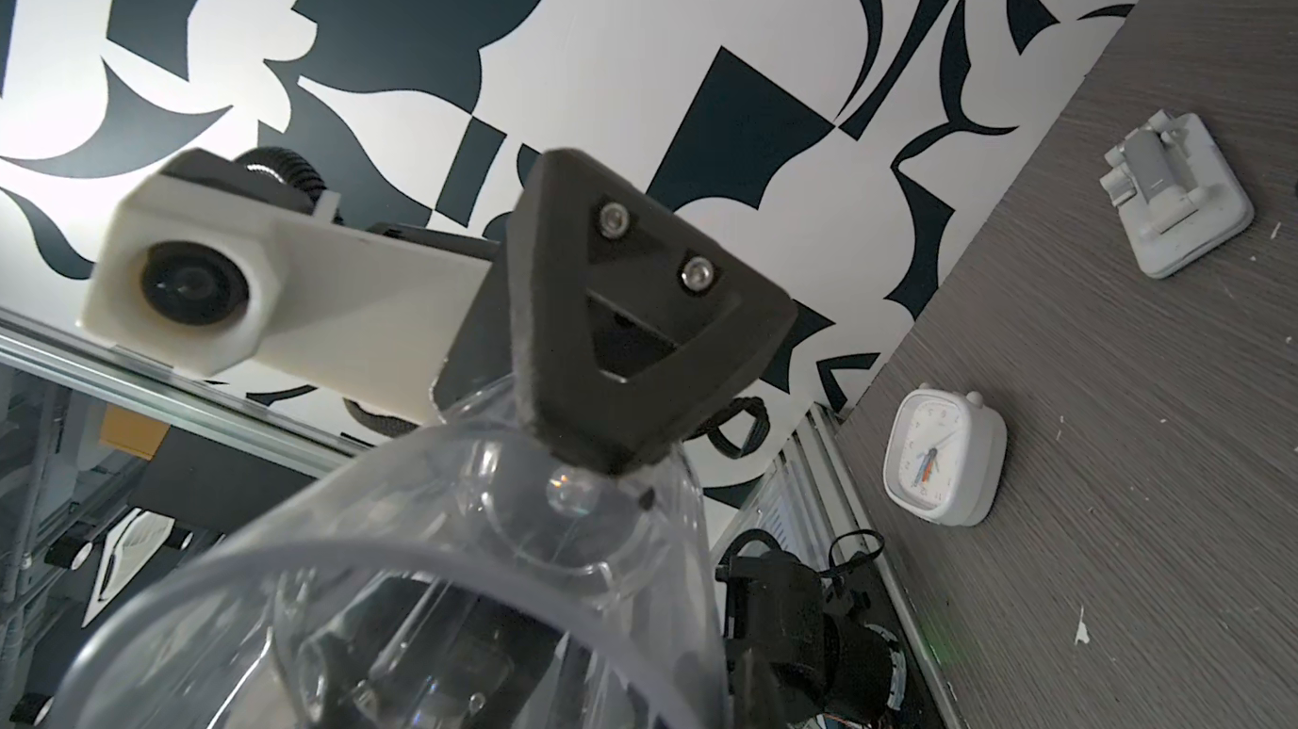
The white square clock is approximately 94 mm in width.
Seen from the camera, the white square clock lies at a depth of 477 mm.
